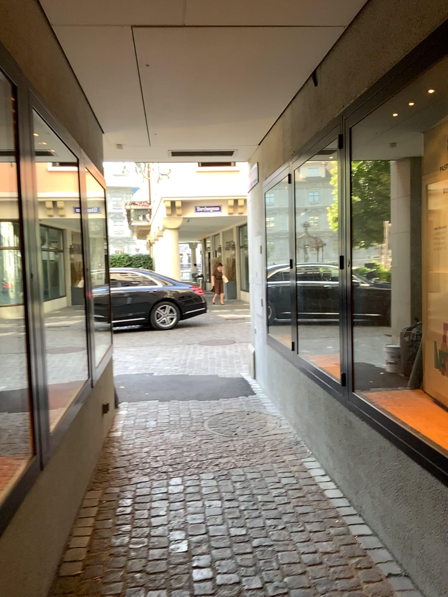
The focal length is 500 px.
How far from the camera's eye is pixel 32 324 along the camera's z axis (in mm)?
2041

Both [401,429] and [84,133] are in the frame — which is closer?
[401,429]

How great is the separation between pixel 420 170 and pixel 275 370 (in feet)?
7.43

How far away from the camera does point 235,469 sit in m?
3.36

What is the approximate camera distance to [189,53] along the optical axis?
9.30 ft

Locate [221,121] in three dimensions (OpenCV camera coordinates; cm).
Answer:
(-3, -147, 417)

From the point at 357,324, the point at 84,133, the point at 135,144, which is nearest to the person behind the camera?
the point at 357,324

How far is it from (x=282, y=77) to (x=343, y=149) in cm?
72

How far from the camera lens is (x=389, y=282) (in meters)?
2.81

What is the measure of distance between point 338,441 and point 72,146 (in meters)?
2.44

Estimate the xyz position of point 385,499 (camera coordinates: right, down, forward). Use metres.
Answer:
(0.75, 0.95, 2.35)

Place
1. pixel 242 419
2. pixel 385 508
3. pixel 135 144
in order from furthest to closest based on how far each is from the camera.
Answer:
1. pixel 135 144
2. pixel 242 419
3. pixel 385 508

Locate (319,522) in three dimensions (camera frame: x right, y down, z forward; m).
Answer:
(0.50, 1.18, 2.62)

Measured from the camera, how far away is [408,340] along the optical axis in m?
2.79

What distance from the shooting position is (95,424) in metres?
3.46

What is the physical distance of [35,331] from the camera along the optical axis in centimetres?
205

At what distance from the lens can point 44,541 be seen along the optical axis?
2.11m

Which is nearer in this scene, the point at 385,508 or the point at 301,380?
the point at 385,508

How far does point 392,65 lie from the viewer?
211cm

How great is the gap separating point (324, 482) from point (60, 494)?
1.57 metres

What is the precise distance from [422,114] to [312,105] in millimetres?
874

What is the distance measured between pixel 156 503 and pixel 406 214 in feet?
7.15

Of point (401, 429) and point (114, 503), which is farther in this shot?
point (114, 503)
